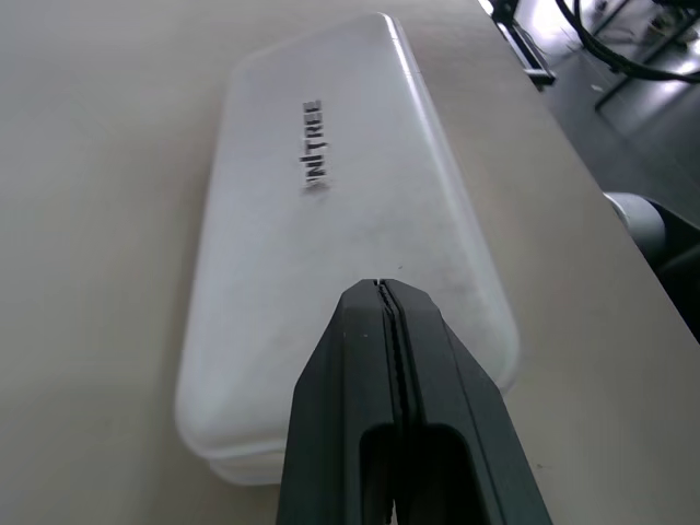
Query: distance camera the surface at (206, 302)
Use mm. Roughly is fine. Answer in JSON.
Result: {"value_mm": 123}
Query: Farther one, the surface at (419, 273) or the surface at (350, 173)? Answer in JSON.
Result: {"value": "surface at (350, 173)"}
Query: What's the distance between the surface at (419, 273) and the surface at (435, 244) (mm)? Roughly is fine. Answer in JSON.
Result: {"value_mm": 10}
